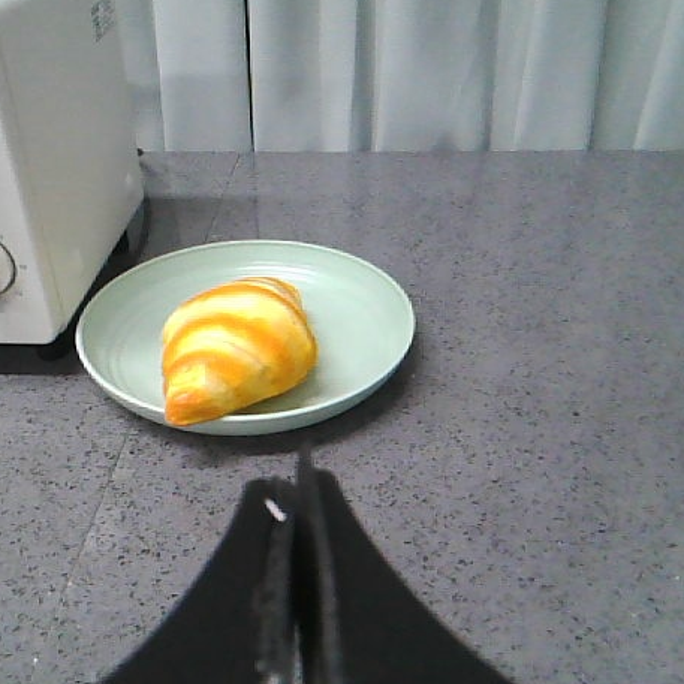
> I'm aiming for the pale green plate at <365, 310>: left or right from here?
right
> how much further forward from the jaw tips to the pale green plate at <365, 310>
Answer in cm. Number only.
33.9
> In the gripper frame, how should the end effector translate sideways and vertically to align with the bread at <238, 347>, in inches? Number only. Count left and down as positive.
[0.9, 2.4]
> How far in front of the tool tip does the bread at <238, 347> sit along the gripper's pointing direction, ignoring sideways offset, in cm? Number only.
23.3
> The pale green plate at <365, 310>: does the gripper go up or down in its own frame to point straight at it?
down
